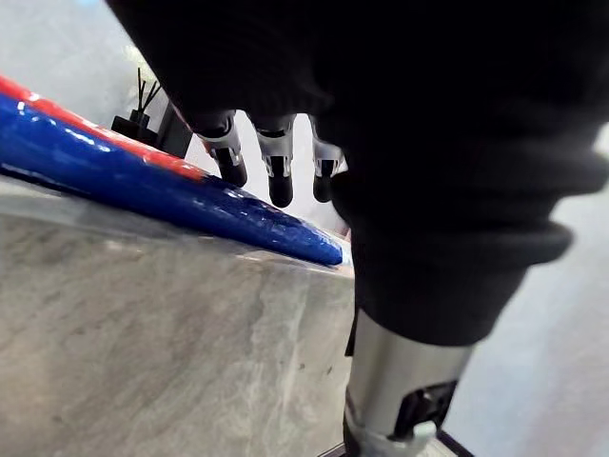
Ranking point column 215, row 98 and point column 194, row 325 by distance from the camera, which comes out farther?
point column 194, row 325
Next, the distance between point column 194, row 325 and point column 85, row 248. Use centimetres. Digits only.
3.8
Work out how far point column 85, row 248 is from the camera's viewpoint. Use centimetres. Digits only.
7.3
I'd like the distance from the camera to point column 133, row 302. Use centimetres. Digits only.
7.7
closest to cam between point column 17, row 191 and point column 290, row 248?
point column 17, row 191
